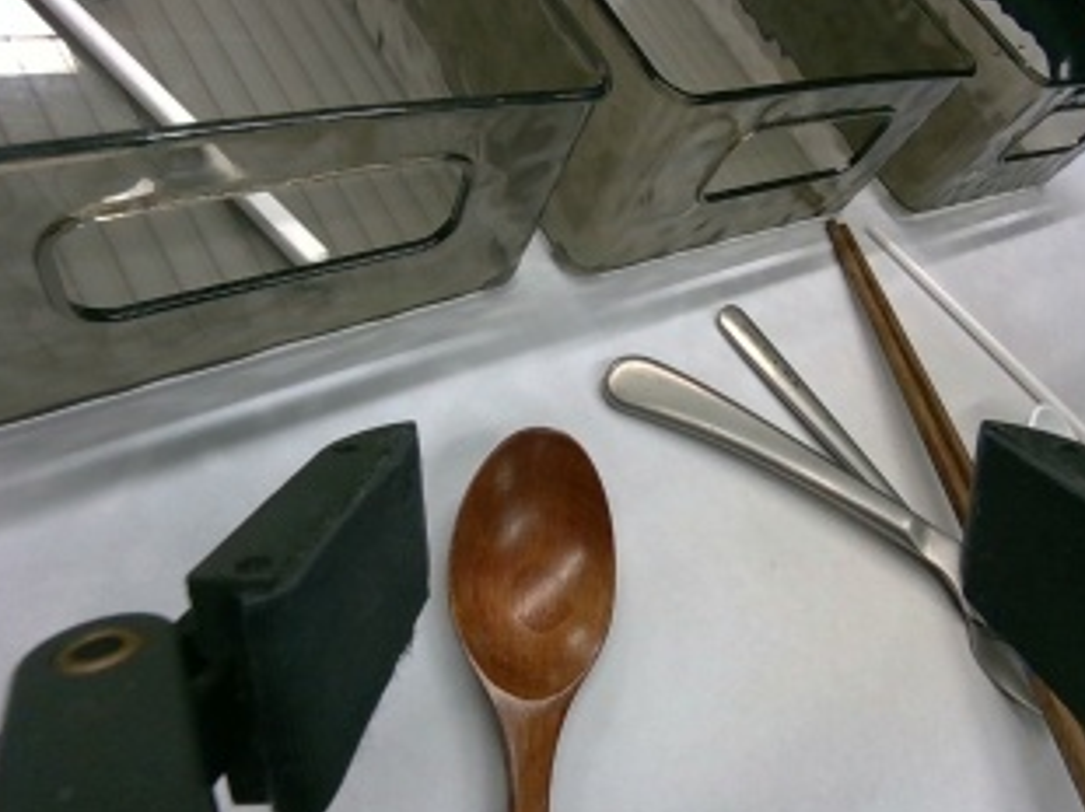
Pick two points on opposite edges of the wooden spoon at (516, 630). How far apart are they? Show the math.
Actual span ~ 3.5 cm
Opposite edges: (460, 630), (607, 630)
Span in pixels = 607 - 460 = 147 px
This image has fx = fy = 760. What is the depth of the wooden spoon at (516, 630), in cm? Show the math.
Distance = focal length * actual span / span in pixels = 760 * 3.5 / 147 = 18.1 cm
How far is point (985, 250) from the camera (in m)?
0.36
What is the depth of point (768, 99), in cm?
20.8
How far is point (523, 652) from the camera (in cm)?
17.3
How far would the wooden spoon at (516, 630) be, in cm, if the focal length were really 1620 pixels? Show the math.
Distance = focal length * actual span / span in pixels = 1620 * 3.5 / 147 = 38.6 cm
